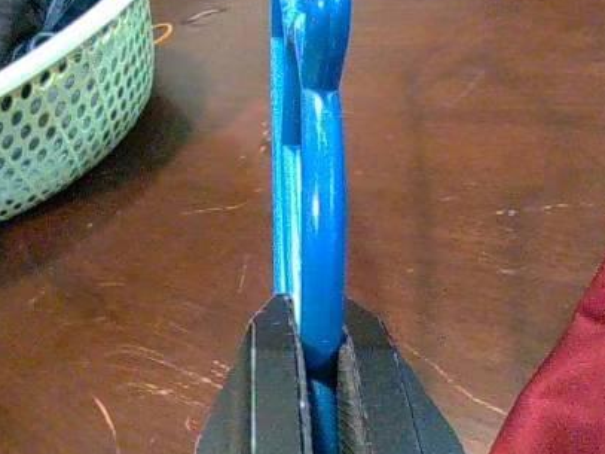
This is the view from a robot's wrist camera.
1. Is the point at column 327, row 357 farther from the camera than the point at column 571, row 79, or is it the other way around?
the point at column 571, row 79
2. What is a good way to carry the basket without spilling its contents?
Hold the rim and keep it upright.
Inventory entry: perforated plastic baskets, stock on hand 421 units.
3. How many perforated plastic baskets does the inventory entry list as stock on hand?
421 units
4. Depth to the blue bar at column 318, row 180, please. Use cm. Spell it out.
nine centimetres
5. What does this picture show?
A dark gripper holds a glossy blue object above a scratched brown surface, with a pale perforated basket at the upper left and red fabric at the right edge.
